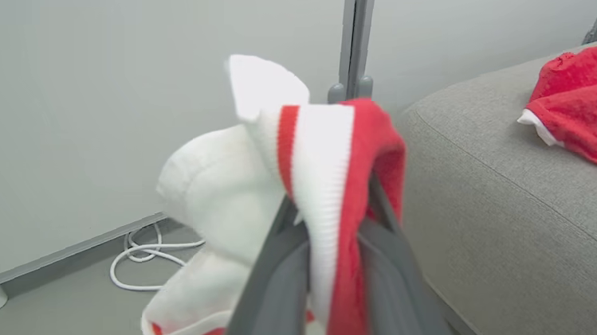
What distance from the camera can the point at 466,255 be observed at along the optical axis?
1.554 ft

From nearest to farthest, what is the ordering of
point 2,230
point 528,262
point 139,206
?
1. point 528,262
2. point 2,230
3. point 139,206

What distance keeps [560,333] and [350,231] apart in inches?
16.98

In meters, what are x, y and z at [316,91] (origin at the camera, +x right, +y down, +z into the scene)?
(0.038, -0.155, 0.782)

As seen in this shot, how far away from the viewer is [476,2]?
0.873 meters

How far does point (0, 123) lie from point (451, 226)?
60.1 centimetres

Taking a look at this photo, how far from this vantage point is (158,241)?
31.43 inches

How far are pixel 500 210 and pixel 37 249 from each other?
69.7 centimetres

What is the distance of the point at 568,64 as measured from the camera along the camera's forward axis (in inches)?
17.82

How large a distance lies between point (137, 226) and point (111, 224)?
0.152 ft

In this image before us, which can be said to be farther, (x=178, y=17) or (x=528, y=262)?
(x=178, y=17)

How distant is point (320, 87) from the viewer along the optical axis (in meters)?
0.784

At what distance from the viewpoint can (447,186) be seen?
0.479m

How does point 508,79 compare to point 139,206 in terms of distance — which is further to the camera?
point 139,206

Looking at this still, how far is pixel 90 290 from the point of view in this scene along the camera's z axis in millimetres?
723

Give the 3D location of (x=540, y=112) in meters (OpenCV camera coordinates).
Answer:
(0.276, -0.062, 0.411)

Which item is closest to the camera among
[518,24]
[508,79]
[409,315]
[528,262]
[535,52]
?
[409,315]

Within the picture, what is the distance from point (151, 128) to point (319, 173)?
62.6cm

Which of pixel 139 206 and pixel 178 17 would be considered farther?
pixel 139 206

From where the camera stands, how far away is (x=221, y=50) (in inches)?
24.94

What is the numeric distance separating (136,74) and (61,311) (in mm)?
418

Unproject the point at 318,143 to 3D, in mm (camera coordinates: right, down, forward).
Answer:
(4, -5, 82)

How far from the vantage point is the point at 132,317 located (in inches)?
26.81
